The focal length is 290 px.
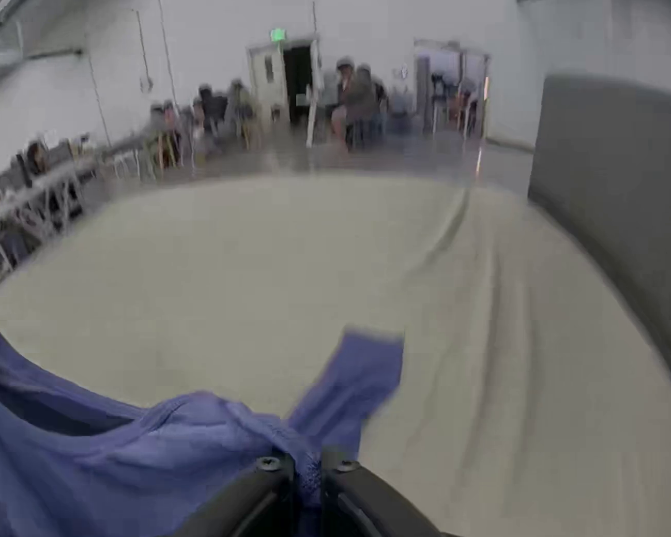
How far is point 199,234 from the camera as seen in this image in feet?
2.371

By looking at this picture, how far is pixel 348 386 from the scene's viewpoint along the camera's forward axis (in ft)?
1.092

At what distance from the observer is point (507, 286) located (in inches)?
20.03

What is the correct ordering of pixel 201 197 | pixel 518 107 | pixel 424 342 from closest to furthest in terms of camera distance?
pixel 424 342 → pixel 201 197 → pixel 518 107

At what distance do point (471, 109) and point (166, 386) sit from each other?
7.568m

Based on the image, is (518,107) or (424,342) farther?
(518,107)

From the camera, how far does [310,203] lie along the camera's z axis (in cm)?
85.9

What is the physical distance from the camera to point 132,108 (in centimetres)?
575.7

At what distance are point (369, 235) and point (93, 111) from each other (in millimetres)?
9457

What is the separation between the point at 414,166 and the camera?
3.486 metres

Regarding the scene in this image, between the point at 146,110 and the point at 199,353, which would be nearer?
the point at 199,353

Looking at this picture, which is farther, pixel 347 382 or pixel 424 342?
pixel 424 342

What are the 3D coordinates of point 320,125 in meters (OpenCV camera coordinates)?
(-0.173, -2.124, 4.081)

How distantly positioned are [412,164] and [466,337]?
11.708ft

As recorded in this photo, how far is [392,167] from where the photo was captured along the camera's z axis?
3.375m

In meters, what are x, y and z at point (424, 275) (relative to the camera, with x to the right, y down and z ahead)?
(0.167, 0.009, 0.537)

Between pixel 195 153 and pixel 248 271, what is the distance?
4586mm

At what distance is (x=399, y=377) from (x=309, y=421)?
128mm

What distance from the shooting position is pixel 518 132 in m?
5.820

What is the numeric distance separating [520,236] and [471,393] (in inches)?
21.73

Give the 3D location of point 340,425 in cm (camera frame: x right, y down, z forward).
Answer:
(0.8, 17.0, 29.0)

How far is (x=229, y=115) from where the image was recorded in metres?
3.960

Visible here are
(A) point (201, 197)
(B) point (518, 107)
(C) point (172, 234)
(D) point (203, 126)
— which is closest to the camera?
(C) point (172, 234)
